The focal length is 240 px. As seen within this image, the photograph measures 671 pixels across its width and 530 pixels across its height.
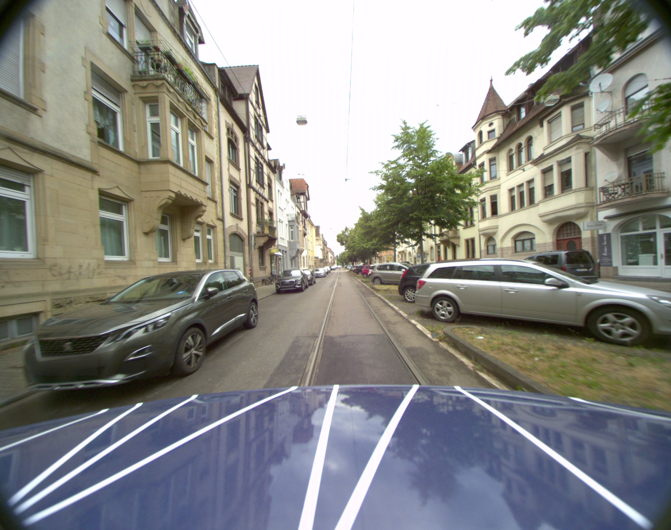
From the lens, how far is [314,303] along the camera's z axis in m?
10.7

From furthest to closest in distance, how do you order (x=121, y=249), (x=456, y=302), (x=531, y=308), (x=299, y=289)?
(x=299, y=289)
(x=121, y=249)
(x=456, y=302)
(x=531, y=308)

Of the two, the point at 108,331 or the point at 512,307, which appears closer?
the point at 108,331

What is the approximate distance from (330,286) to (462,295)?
46.9 ft

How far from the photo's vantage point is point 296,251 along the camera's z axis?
32196mm

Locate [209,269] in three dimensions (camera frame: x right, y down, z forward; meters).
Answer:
(-6.66, 0.08, 12.28)

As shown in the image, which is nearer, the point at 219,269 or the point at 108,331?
the point at 108,331

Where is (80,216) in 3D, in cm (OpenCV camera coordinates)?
(-687, -138, 631)

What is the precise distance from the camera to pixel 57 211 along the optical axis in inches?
229

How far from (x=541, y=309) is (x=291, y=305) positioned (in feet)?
28.1

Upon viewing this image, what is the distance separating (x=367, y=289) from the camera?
49.3 ft

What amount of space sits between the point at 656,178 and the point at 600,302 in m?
13.4

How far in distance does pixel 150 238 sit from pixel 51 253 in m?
3.08

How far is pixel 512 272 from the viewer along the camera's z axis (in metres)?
4.96

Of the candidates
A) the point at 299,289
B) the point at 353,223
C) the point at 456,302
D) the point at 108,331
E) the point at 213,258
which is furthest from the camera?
the point at 353,223

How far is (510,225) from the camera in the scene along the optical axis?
67.6 ft

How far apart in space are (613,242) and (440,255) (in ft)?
77.2

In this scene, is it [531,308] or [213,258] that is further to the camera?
[213,258]

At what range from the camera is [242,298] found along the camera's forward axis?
576 centimetres

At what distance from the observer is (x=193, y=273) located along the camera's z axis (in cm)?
1103

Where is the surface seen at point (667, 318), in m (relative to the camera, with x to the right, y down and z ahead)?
(4.81, 0.74, 3.42)

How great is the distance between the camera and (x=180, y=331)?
3.44 metres

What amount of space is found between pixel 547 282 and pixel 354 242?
37.1 metres
